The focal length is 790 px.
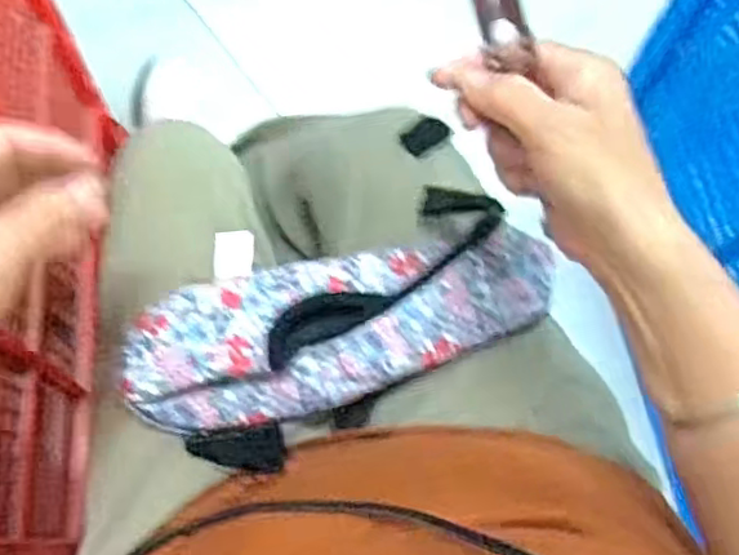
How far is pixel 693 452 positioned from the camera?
35.9 cm

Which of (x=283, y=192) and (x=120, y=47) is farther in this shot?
(x=120, y=47)

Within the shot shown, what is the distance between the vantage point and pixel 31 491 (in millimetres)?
594

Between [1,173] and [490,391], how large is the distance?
0.306 metres

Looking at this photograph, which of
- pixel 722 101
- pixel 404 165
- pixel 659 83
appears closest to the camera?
pixel 404 165

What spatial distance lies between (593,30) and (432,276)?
45.78 inches

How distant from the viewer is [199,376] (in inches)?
17.02

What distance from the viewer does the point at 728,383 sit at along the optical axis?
347 mm

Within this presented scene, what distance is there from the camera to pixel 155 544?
0.440m

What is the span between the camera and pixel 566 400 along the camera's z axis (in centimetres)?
54.0

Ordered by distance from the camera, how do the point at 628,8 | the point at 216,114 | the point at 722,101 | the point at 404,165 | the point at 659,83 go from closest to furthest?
the point at 404,165 < the point at 722,101 < the point at 659,83 < the point at 216,114 < the point at 628,8

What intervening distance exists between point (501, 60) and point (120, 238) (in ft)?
0.886

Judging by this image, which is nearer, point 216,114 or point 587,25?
point 216,114

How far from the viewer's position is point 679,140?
0.779m

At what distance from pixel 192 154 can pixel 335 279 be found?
0.438 feet

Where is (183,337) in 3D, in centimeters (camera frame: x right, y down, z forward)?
(-10.4, 3.4, 43.9)

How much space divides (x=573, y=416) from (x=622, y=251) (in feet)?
0.720

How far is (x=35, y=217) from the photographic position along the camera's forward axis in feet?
1.012

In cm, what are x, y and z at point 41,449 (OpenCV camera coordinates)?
(-26.2, 13.8, 61.4)

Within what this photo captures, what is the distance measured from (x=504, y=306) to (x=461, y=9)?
1144 millimetres

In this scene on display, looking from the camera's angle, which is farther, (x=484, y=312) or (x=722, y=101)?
(x=722, y=101)

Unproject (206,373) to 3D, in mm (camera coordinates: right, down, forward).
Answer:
(-90, 53, 432)

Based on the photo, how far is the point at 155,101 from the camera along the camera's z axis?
102.3cm
